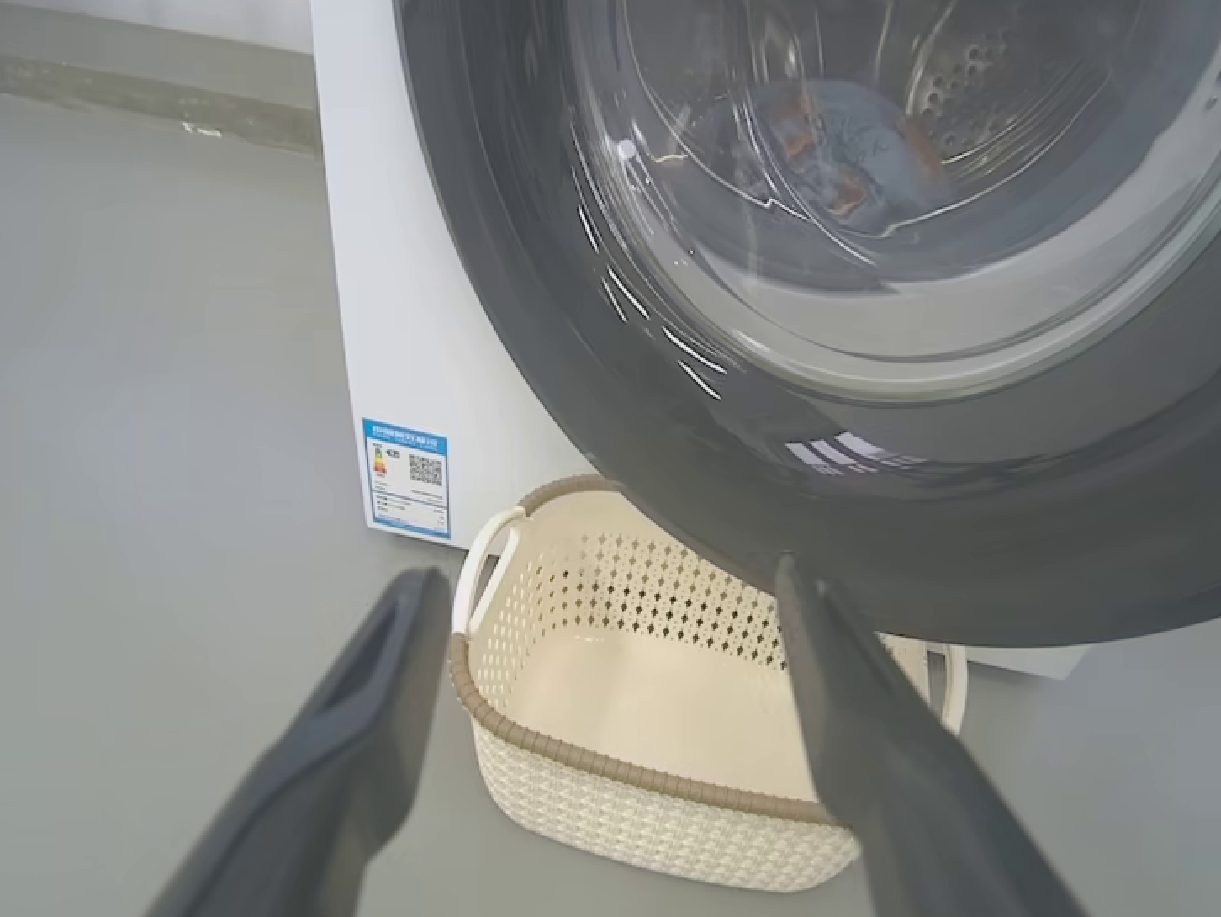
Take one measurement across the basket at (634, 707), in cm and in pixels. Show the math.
Physical size ≈ 25.3 cm
Edge pixels: (557, 483), (692, 876)
Size in pixels = √((692 − 557)² + (876 − 483)²) = 416 px
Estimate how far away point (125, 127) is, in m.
1.143
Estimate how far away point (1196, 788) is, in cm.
60.0
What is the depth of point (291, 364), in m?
0.838
